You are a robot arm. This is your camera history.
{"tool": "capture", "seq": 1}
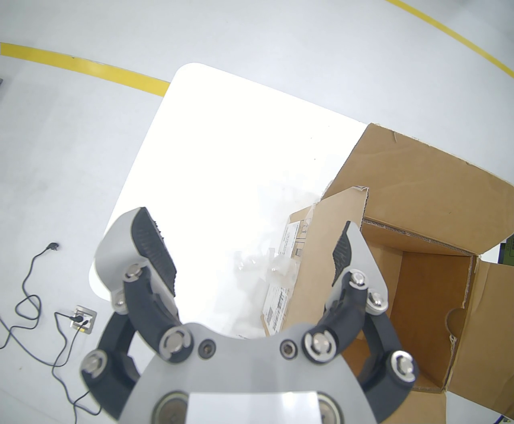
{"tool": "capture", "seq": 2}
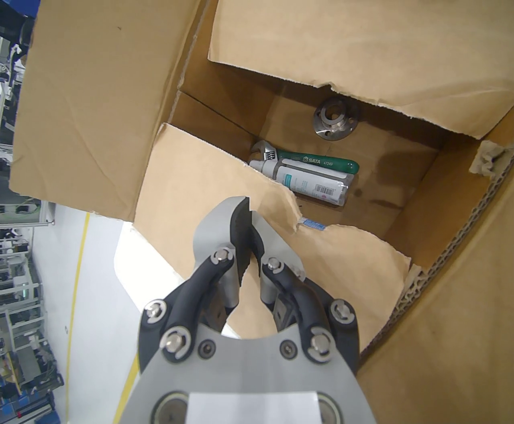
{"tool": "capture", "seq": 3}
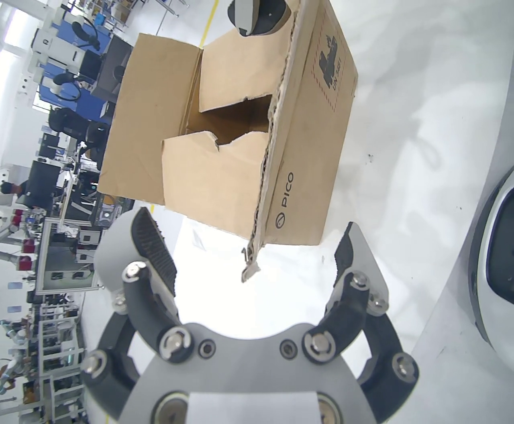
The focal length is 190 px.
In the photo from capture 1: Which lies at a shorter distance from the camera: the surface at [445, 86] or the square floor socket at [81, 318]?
square floor socket at [81, 318]
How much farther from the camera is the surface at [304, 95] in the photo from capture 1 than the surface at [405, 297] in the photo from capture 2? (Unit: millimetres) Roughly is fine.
1094
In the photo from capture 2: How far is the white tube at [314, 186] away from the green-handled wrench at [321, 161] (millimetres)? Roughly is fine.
44
